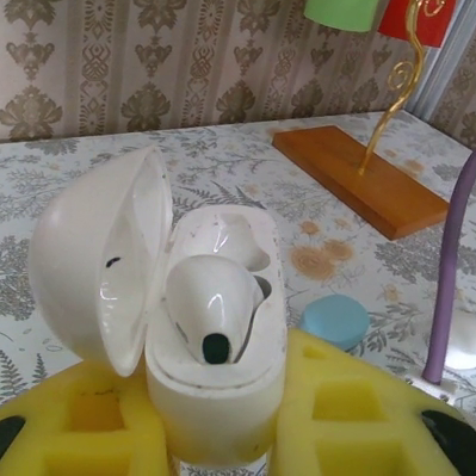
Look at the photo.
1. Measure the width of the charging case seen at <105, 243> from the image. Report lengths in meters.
approximately 0.042m
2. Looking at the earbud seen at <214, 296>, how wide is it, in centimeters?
approximately 1.3cm
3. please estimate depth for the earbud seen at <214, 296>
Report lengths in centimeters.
approximately 6.4cm
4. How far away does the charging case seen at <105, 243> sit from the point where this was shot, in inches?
approximately 2.4in
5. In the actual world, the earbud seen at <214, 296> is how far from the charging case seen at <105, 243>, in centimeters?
approximately 1.6cm
